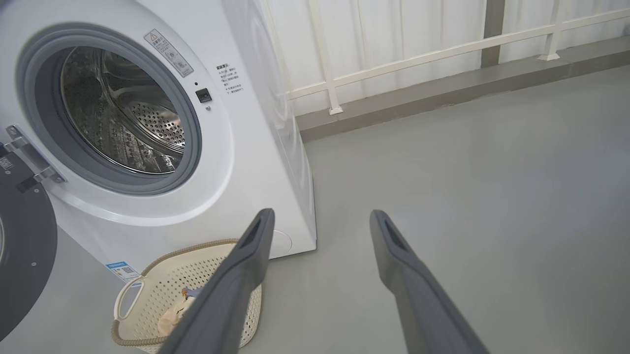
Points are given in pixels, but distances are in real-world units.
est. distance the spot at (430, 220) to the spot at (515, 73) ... 97 cm
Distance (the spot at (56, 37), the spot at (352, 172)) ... 80 cm
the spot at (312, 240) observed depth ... 60 cm
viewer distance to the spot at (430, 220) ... 62 cm
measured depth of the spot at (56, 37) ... 35 cm
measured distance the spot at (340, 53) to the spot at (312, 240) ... 92 cm
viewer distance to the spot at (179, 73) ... 40 cm
